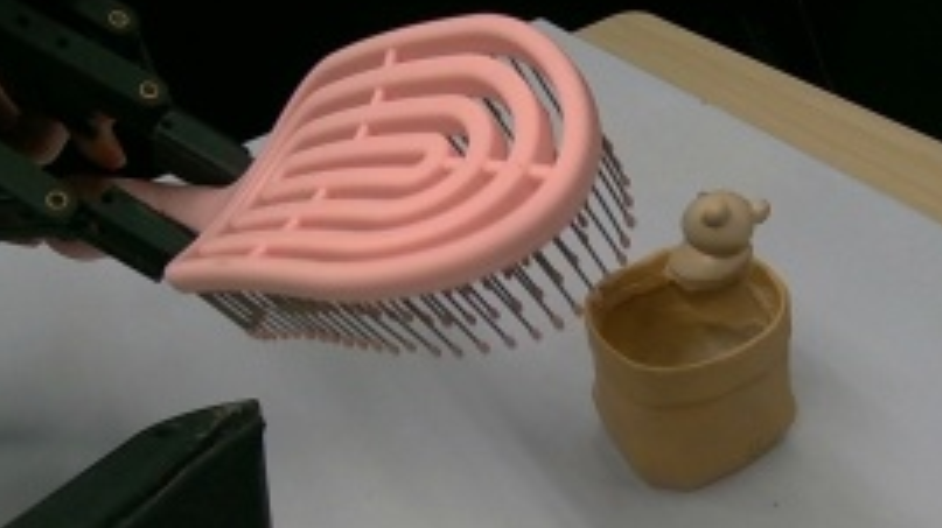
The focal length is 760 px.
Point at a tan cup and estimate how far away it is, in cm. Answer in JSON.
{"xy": [674, 393], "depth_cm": 27.1}
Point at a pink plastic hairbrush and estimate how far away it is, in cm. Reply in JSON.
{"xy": [421, 208], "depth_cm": 14.6}
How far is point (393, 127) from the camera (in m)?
0.167
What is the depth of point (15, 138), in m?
0.248
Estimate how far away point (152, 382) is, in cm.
40.3
